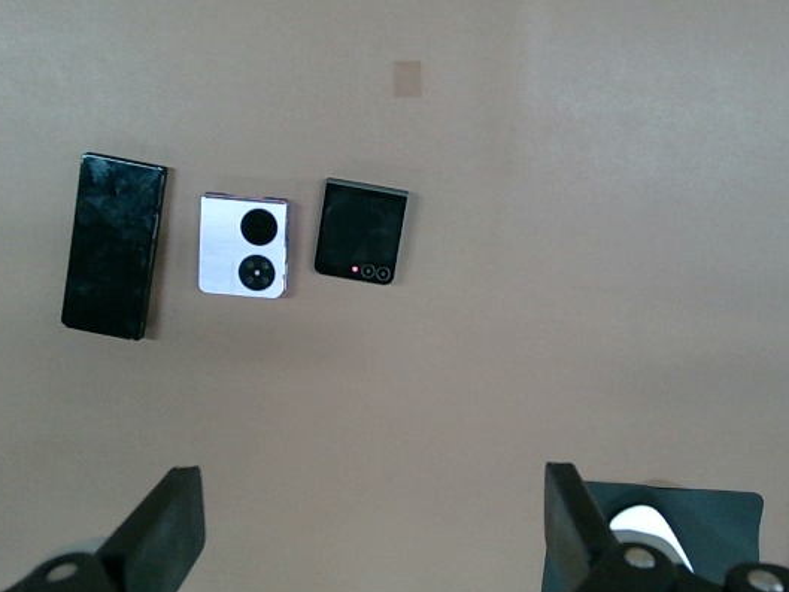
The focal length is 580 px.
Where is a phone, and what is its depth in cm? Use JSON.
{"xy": [118, 209], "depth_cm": 49.4}
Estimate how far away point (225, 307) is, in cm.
52.0
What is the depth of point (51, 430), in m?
0.532
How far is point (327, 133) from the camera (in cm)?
49.8
